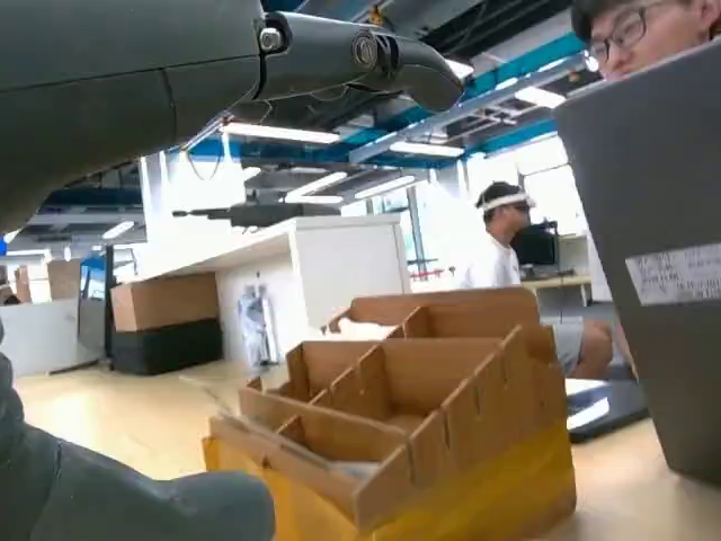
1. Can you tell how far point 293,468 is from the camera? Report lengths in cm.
24.7cm
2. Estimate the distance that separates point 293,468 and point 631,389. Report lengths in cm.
37.7cm
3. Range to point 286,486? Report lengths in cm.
25.6cm
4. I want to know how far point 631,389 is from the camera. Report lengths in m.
0.483m
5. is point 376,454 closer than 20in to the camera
yep
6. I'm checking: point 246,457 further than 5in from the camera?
yep
